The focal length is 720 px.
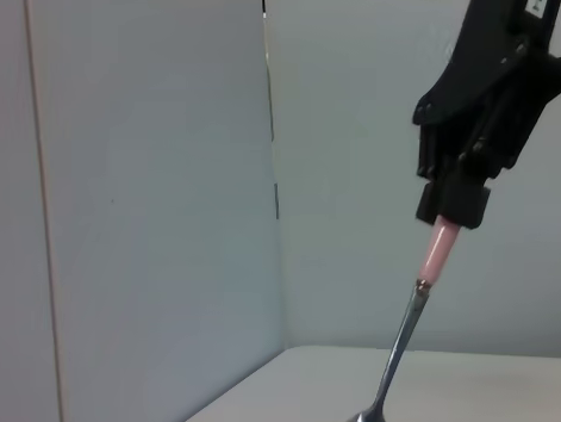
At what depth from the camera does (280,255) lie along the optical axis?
944 mm

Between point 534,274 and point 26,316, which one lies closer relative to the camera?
point 26,316

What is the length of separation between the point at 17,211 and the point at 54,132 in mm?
70

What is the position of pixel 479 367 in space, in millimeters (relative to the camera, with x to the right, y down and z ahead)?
(217, 171, 797)

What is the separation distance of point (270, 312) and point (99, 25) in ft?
1.427

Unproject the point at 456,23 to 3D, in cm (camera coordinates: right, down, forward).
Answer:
(20.7, -22.1, 85.0)

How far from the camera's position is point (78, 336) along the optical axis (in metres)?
0.571

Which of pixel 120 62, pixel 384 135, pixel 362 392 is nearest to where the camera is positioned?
pixel 120 62

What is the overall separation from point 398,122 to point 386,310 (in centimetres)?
23.5

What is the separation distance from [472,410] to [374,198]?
308mm

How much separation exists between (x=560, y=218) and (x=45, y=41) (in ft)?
1.926

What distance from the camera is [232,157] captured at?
2.707 feet

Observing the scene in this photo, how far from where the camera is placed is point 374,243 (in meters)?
0.906

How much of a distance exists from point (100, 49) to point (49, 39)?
62 millimetres

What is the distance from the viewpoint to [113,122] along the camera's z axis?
61.9 cm

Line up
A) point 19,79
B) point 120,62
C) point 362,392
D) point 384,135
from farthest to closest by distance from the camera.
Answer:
point 384,135 → point 362,392 → point 120,62 → point 19,79

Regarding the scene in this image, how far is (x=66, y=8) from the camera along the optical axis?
56.6 centimetres

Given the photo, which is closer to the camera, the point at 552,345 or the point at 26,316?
the point at 26,316

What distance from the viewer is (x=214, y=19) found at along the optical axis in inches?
31.26

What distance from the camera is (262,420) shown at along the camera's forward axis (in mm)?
692

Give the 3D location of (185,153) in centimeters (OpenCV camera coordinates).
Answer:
(-9.6, -5.8, 72.9)

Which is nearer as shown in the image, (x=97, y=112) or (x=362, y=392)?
(x=97, y=112)

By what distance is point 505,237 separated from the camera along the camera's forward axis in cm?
85.2
